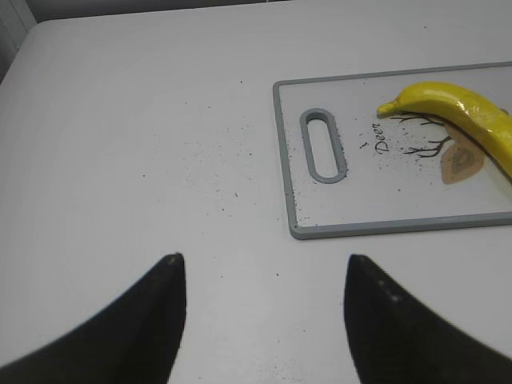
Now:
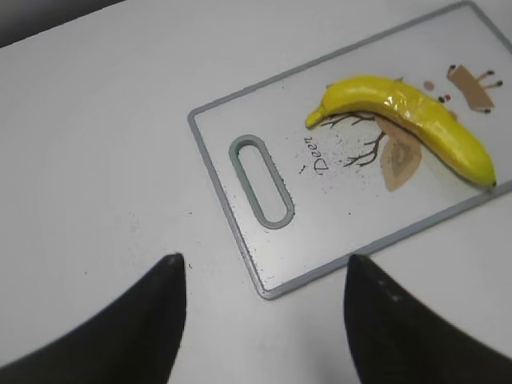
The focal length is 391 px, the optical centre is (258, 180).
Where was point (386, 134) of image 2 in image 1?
[452, 138]
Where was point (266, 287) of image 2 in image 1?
[299, 224]
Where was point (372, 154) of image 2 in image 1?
[434, 151]
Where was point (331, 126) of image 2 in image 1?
[401, 120]
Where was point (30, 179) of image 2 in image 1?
[126, 96]
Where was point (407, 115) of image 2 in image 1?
[477, 120]
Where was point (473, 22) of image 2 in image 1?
out of view
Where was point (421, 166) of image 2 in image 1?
[481, 172]
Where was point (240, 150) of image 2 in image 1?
[310, 122]
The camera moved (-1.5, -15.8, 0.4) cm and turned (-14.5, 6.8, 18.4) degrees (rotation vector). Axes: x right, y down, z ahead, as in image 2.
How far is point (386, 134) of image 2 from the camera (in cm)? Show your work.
Same point in image 1: (452, 138)
Lens distortion: small
Corrected for the turn = (452, 138) rotated by (14.5, -6.8, -18.4) degrees = (371, -16)
Shift in y = -16 - 134 = -150 px
Pixels from centre = -16 - 180 = -196 px
Depth = (focal length × move down - pixels from centre × move ahead) / shift = (391 × (-15.8) - (-196) × 0.4) / (-150) = (-6177.8 - (-78.4)) / (-150) = -6099.4 / (-150) = 40.7 cm
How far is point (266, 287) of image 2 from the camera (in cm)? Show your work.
Same point in image 1: (299, 224)
Lens distortion: small
Corrected for the turn = (299, 224) rotated by (14.5, -6.8, -18.4) degrees = (249, 118)
Shift in y = 118 - 287 = -169 px
Pixels from centre = 118 - 180 = -62 px
Depth = (focal length × move down - pixels from centre × move ahead) / shift = (391 × (-15.8) - (-62) × 0.4) / (-169) = (-6177.8 - (-24.8)) / (-169) = -6153 / (-169) = 36.4 cm
